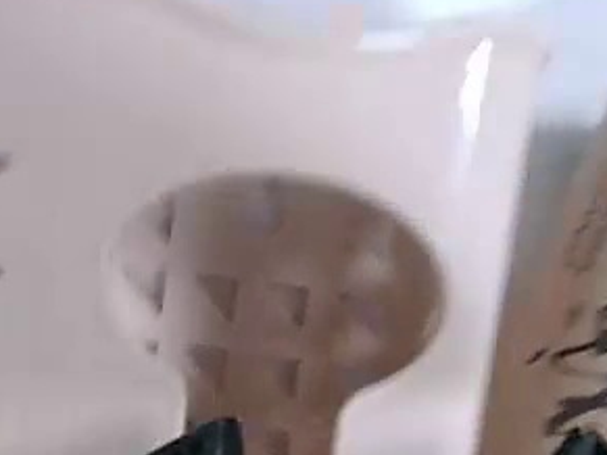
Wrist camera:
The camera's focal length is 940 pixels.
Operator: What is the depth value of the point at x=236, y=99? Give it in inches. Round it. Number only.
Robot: 6
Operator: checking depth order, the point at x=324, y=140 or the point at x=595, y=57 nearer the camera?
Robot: point at x=324, y=140
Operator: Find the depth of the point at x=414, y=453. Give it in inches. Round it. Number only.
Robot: 6
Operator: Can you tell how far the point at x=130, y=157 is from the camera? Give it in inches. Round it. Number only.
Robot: 6
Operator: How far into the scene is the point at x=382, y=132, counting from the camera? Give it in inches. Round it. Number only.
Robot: 6
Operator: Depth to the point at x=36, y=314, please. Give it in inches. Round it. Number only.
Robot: 6
